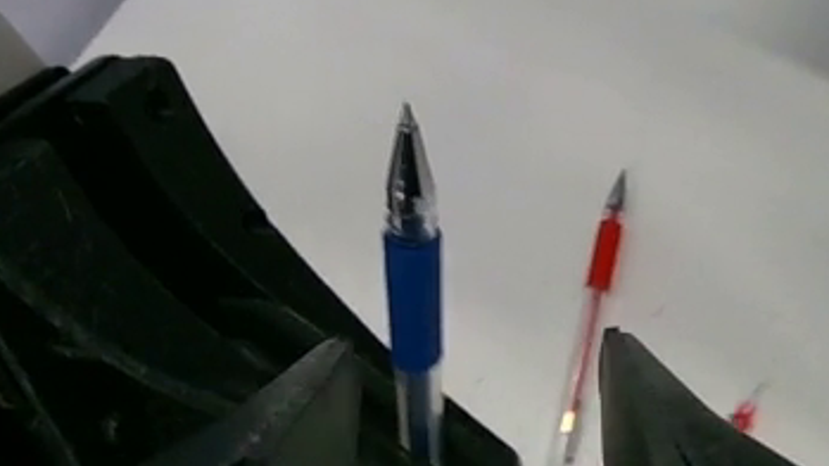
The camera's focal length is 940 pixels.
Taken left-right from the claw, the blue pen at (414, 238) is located 1.1 cm left.
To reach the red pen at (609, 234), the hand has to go right.
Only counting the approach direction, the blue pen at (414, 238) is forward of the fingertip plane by 2.0 cm.
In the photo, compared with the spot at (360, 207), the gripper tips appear lower.
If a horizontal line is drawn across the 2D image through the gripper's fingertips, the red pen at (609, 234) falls above it.
